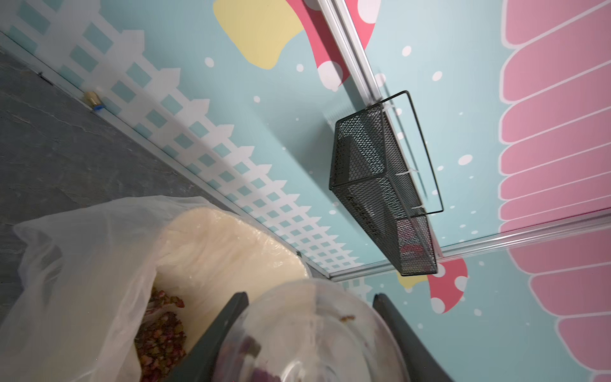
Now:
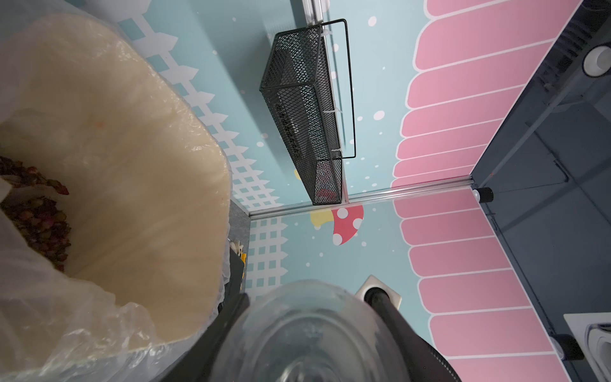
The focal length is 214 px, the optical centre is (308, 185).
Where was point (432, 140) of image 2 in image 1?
[552, 171]
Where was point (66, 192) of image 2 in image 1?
[182, 305]
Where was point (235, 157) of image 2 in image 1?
[310, 227]
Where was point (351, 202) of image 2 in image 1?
[446, 255]
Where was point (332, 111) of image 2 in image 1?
[406, 172]
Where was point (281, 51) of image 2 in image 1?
[344, 139]
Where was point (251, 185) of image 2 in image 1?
[328, 249]
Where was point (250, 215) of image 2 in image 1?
[331, 277]
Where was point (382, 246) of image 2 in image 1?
[508, 315]
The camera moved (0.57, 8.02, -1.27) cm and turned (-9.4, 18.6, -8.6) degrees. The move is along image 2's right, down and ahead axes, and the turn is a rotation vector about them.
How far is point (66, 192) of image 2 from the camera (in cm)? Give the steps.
Match in image 1: (182, 305)
Lens distortion: small, but non-square pixels can throw off triangulation
Depth by eye ≈ 29.0 cm
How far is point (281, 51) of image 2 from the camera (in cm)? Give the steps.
Match in image 1: (344, 139)
Lens distortion: small, but non-square pixels can throw off triangulation
Depth by eye ≈ 35.2 cm
